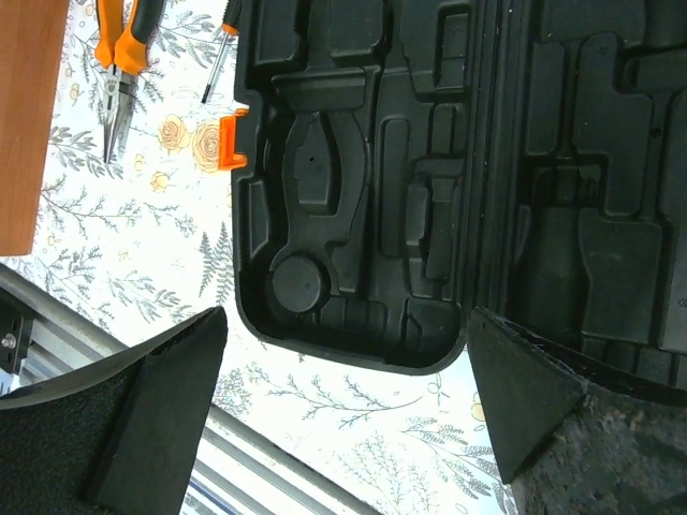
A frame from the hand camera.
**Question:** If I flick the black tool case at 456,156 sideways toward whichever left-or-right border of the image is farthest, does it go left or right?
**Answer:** left

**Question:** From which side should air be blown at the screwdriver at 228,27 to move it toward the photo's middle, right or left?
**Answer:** left

